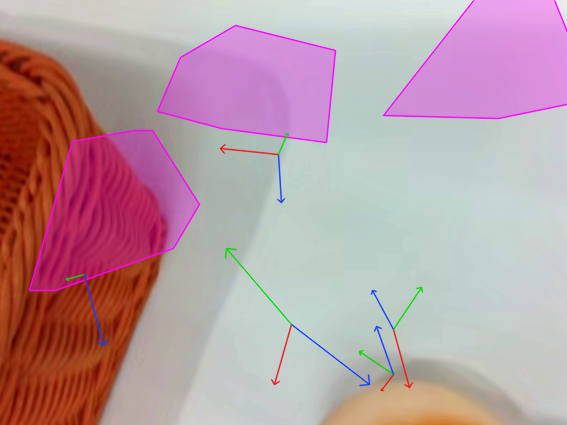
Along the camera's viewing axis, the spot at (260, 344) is 282 millimetres out.
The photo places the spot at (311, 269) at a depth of 280 millimetres.
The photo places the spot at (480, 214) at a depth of 260 millimetres.
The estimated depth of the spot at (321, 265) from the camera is 279 millimetres.
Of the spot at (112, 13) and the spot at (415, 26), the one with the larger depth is the spot at (112, 13).
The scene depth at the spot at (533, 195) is 255 millimetres.
